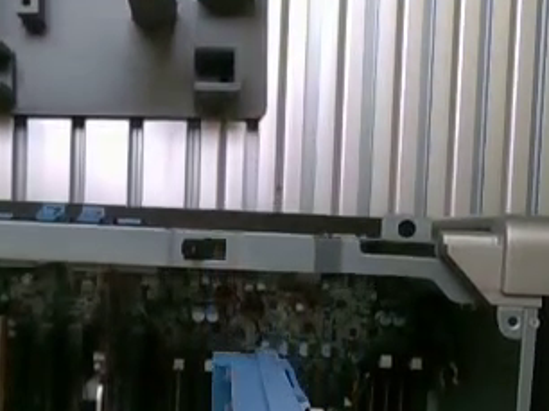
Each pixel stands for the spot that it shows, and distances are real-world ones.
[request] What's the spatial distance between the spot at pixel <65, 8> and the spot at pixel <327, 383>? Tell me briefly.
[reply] About 0.306 metres, straight-line.
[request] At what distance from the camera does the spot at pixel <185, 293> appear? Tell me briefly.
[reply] Close to 0.465 metres.
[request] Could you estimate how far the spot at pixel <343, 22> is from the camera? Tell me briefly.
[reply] About 0.514 metres from the camera.
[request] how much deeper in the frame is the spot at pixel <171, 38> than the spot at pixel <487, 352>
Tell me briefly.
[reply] Roughly 0.093 metres farther from the camera.
